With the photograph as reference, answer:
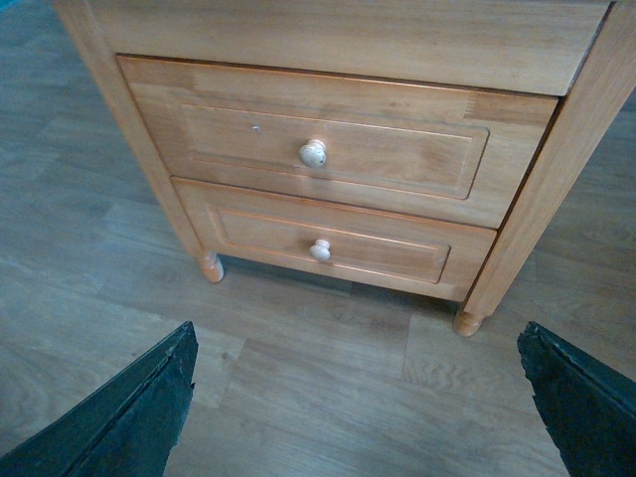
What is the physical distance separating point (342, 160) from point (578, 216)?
0.591 m

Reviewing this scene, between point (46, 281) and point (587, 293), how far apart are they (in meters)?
0.928

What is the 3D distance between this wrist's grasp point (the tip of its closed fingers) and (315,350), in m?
0.514

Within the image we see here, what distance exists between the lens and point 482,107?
29.8 centimetres

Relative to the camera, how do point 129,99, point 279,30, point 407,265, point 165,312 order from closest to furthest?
1. point 279,30
2. point 129,99
3. point 407,265
4. point 165,312

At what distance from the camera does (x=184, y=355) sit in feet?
0.298

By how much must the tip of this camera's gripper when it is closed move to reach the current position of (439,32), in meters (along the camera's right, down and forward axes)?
(0.073, -0.164, 0.163)

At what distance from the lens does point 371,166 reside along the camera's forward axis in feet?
1.222

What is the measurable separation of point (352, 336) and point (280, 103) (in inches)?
15.00

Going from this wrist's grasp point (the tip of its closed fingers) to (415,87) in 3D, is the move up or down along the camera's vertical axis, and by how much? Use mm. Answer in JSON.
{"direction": "up", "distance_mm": 140}

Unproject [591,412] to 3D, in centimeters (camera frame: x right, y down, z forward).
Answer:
(5.3, 3.3, 7.7)

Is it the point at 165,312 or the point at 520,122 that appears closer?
the point at 520,122

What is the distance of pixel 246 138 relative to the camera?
0.387 m

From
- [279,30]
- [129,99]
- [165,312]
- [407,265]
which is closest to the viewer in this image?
[279,30]

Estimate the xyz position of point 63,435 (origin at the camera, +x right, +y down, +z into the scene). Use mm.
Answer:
(-41, 31, 62)

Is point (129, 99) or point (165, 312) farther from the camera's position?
point (165, 312)

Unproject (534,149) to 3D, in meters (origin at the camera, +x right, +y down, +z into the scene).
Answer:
(0.172, -0.075, 0.314)

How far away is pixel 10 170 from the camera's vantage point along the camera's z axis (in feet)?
2.957

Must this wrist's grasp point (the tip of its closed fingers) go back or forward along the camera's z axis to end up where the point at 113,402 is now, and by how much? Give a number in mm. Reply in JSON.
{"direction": "back", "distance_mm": 31}

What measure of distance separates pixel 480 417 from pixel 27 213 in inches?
36.20

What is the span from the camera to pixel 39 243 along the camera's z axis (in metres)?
0.760

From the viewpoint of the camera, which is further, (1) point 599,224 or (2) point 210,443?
(1) point 599,224

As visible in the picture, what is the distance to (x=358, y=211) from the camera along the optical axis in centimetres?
42.5

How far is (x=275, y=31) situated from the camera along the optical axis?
11.54 inches

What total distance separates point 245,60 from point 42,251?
2.149 feet

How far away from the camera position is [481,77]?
27.9 cm

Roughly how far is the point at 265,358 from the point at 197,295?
0.169m
